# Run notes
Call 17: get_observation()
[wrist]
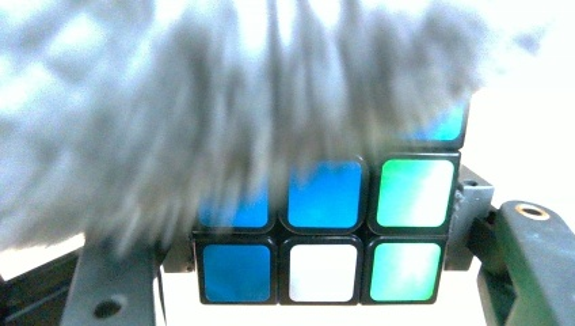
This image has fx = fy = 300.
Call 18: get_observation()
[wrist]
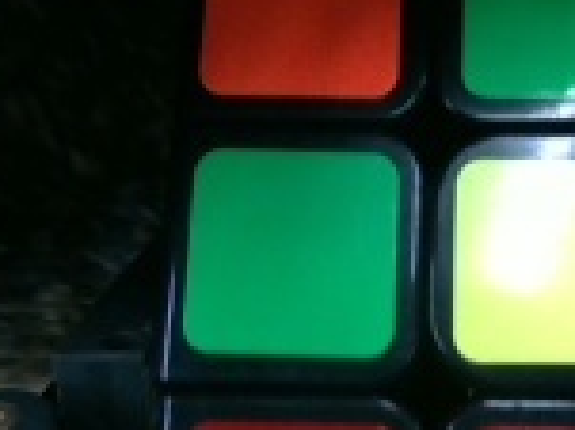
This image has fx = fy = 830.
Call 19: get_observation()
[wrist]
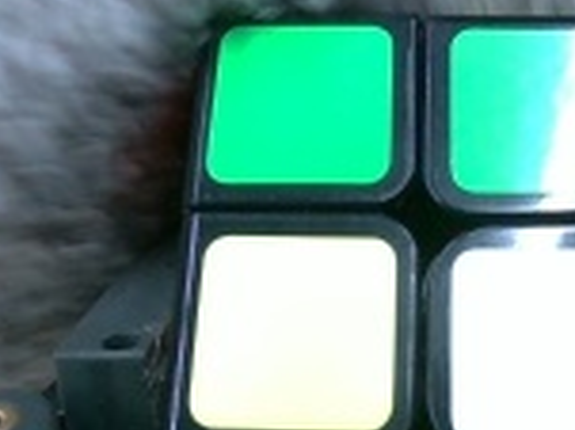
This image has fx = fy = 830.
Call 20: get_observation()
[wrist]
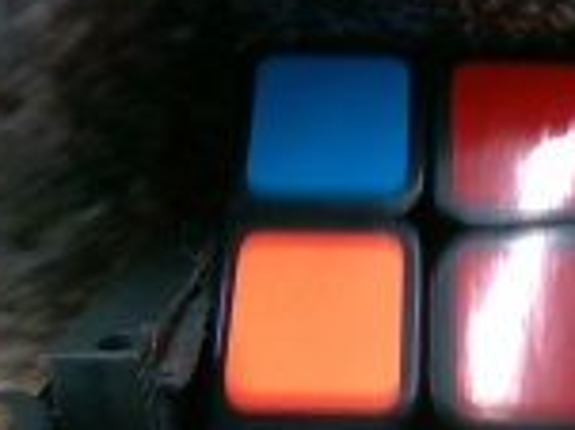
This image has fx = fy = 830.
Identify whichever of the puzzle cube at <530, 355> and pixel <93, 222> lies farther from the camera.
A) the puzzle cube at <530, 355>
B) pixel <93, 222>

B

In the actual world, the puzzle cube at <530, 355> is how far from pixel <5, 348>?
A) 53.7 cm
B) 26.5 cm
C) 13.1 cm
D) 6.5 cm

D

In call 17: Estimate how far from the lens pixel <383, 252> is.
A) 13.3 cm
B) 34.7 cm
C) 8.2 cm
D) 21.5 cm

C

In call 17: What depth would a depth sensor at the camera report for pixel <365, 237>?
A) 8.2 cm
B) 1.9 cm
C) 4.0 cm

A

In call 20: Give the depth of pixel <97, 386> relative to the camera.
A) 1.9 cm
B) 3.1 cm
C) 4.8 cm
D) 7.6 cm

D

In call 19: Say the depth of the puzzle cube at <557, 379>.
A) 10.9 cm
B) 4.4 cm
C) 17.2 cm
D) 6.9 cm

D

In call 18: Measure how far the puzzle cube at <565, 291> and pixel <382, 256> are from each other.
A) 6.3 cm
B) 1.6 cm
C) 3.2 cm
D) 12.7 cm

B

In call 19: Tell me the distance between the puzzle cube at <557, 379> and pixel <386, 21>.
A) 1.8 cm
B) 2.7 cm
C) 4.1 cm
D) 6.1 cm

C

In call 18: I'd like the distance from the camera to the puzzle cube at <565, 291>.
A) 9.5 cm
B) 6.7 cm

B

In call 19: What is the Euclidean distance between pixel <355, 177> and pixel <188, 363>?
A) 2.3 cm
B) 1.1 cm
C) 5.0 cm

A

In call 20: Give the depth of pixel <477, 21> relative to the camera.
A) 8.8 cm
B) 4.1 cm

A

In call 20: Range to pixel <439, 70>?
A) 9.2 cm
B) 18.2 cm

A

